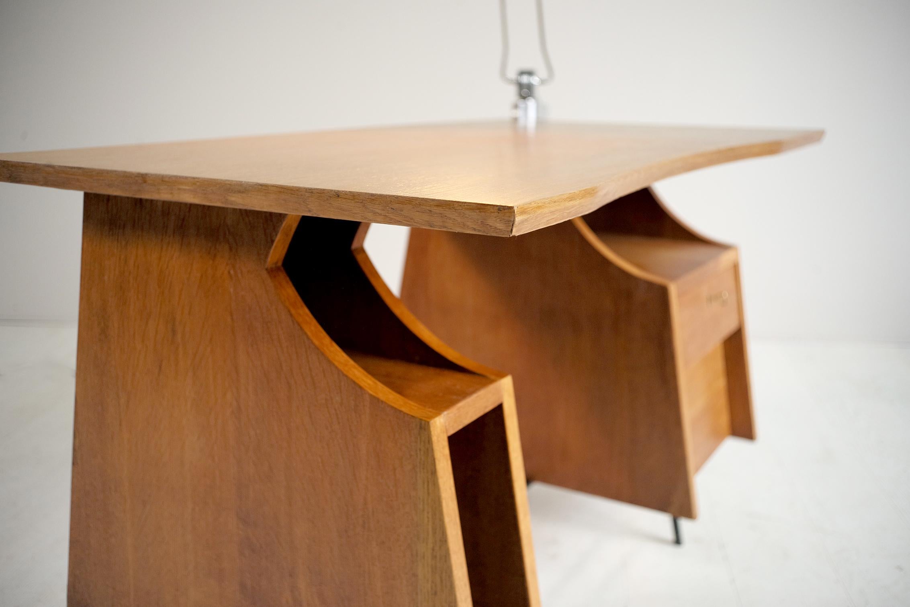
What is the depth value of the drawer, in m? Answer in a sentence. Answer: It's roughly 2.32 metres from the lens.
